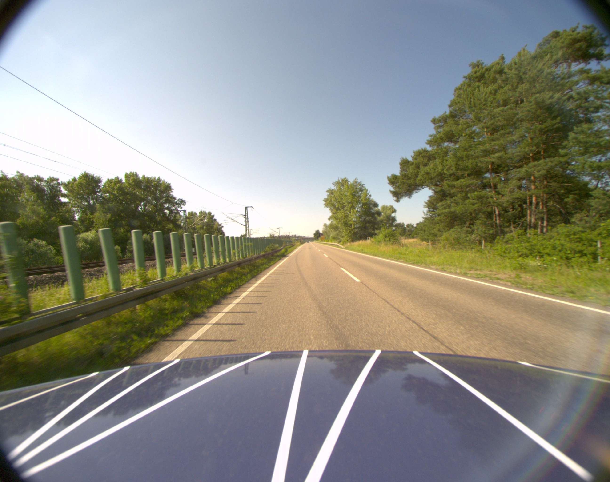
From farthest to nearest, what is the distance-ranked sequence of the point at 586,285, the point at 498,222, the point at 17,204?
the point at 17,204
the point at 498,222
the point at 586,285

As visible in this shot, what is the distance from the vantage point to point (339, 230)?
7493 cm

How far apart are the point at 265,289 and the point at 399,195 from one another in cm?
2101

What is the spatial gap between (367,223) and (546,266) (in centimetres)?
6289

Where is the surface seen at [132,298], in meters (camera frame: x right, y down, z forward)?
(-3.57, 1.12, 4.39)

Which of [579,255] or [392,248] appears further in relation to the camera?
[392,248]

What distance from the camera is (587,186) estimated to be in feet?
36.1

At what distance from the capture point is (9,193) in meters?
42.8

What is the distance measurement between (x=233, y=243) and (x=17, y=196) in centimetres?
6588

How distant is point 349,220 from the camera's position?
64191mm

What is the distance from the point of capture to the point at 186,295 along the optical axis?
6.21 m

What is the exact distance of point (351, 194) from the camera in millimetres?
62625

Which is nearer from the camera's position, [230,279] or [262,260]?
[230,279]

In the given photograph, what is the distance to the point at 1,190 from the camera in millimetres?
40368

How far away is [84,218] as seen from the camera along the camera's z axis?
53.5m

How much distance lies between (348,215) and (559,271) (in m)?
56.8

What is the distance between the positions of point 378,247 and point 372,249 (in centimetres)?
71

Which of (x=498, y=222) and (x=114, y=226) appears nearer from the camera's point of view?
(x=498, y=222)

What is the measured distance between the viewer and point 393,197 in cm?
2450

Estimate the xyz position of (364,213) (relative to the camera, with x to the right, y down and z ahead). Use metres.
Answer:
(17.25, -8.70, 63.02)

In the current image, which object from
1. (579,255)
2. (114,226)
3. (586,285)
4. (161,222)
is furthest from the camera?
(161,222)

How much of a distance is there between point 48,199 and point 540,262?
78623 mm

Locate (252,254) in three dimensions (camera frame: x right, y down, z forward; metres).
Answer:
(-3.53, 0.69, 14.01)
